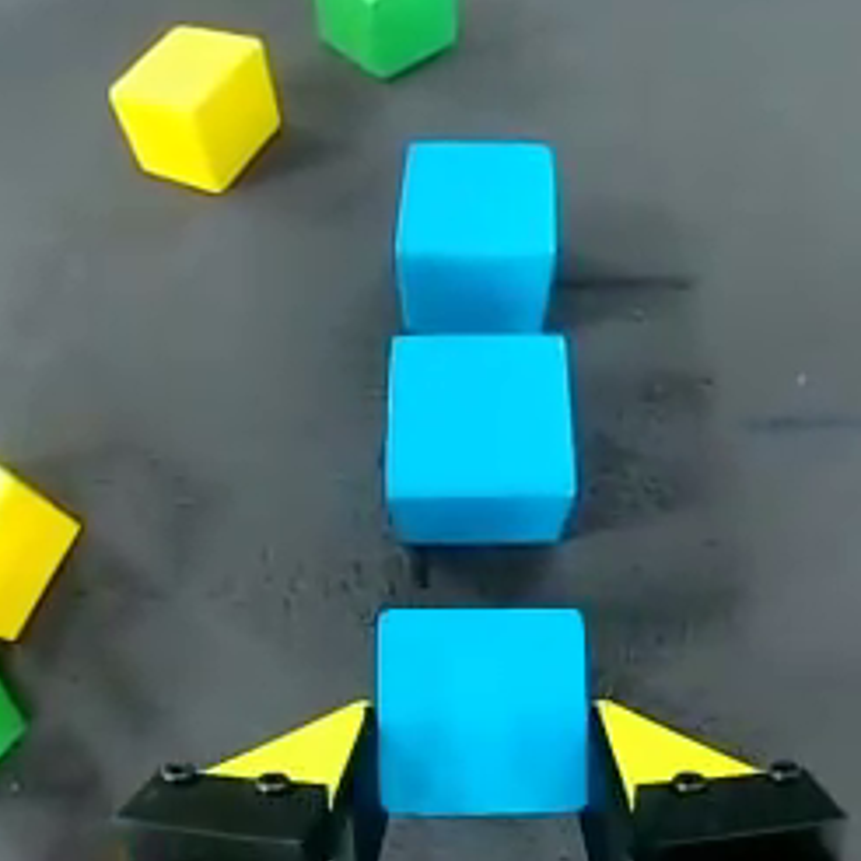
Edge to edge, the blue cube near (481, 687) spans 3.0 cm.
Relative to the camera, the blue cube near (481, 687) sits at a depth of 10.2 cm.
